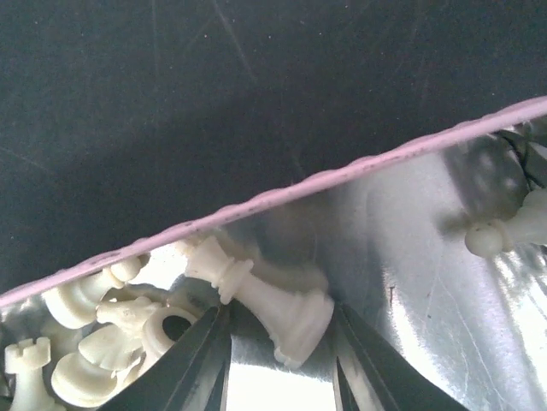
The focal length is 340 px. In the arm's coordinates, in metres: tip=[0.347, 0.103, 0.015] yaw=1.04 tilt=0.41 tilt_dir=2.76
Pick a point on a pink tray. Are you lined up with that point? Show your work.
Pink tray: pixel (526, 110)
Spot straight below the gripper: (279, 323)
Error right in the picture ≈ 0.038 m
Error up in the picture ≈ 0.049 m
Picture right, in the arm's axes = (cos(yaw), sin(yaw)) = (cos(1.04), sin(1.04)) = (0.506, 0.862)
Picture up, in the arm's axes = (-sin(yaw), cos(yaw)) = (-0.862, 0.506)
Move = error right · picture right + error up · picture up = 0.038 · (0.506, 0.862) + 0.049 · (-0.862, 0.506) = (-0.023, 0.058) m
Goal = tip + move = (0.347, 0.103) + (-0.023, 0.058) = (0.324, 0.161) m
Length of the move = √((-0.023)² + 0.058²) = 0.062 m
Lined up (within 0.02 m)? 0.062 ≥ 0.02, so no
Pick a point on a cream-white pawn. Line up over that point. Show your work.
Cream-white pawn: pixel (487, 239)
Spot straight below the gripper: (279, 323)
Error right in the picture ≈ 0.051 m
Error up in the picture ≈ 0.025 m
Picture right, in the arm's axes = (cos(yaw), sin(yaw)) = (cos(1.04), sin(1.04)) = (0.506, 0.862)
Picture up, in the arm's axes = (-sin(yaw), cos(yaw)) = (-0.862, 0.506)
Move = error right · picture right + error up · picture up = 0.051 · (0.506, 0.862) + 0.025 · (-0.862, 0.506) = (0.004, 0.057) m
Goal = tip + move = (0.347, 0.103) + (0.004, 0.057) = (0.351, 0.160) m
Length of the move = √(0.004² + 0.057²) = 0.057 m
Lined up before the move (within 0.02 m)? 0.057 ≥ 0.02, so no
